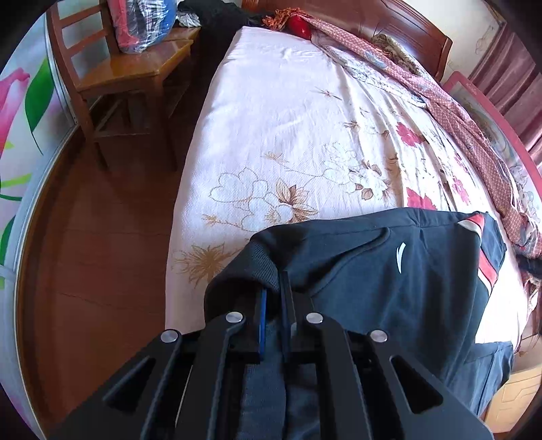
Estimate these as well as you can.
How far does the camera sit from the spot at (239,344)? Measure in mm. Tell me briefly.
The spot at (239,344) sits about 65mm away.

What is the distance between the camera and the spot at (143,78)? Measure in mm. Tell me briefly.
Roughly 375mm.

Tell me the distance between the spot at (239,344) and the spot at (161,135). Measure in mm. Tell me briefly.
Around 721mm.

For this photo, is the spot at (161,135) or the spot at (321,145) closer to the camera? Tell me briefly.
The spot at (321,145) is in front.

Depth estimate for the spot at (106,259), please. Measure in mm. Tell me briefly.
It's roughly 585mm from the lens.

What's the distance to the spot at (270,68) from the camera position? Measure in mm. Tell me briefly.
380mm or so.

